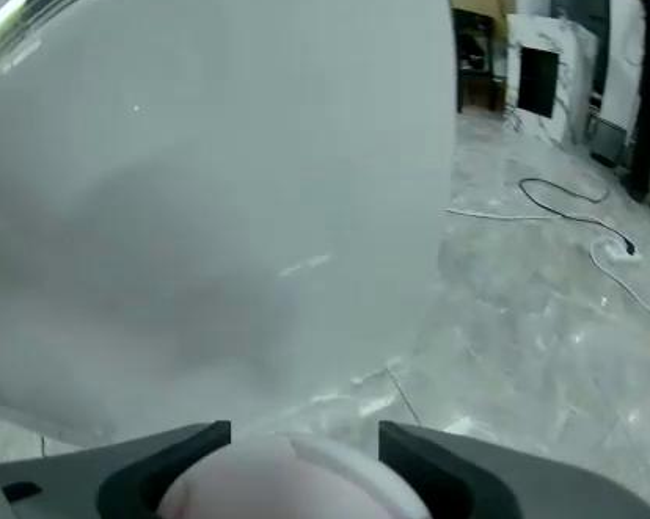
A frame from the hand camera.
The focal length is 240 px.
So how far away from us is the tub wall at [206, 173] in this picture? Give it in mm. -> Depth: 134 mm.
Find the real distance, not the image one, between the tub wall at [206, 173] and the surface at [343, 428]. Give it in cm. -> About 43.8 cm apart.
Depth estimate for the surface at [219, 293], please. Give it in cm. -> Estimated at 18.8 cm.
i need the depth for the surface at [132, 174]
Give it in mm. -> Approximately 111 mm.
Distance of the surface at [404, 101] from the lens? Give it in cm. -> 16.2 cm or so.
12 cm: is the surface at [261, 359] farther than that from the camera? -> yes
